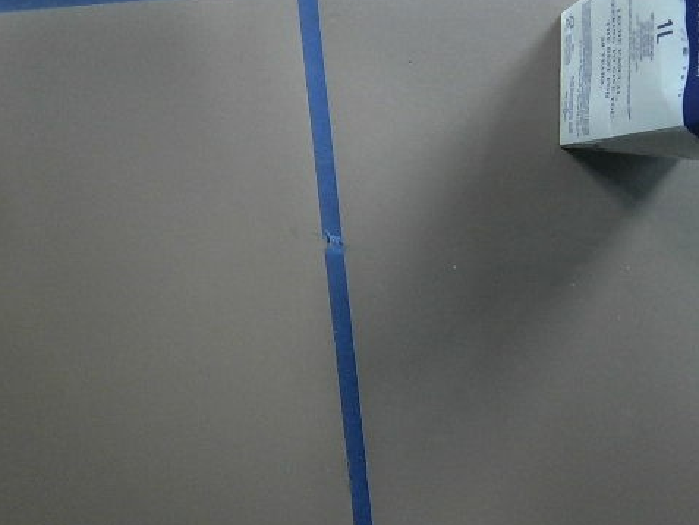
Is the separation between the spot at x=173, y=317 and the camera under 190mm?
No.
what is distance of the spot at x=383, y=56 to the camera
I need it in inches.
About 13in.
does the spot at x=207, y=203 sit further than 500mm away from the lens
No.
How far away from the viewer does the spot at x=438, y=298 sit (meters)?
Roughly 0.36m.
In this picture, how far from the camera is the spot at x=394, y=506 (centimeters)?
37cm, roughly.
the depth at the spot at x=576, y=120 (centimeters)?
33cm, roughly.
